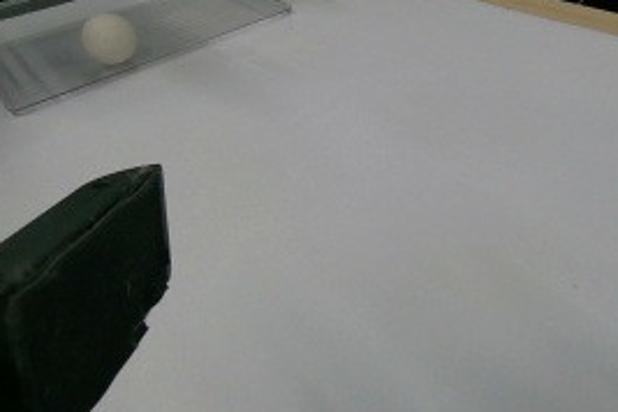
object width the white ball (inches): 1.7
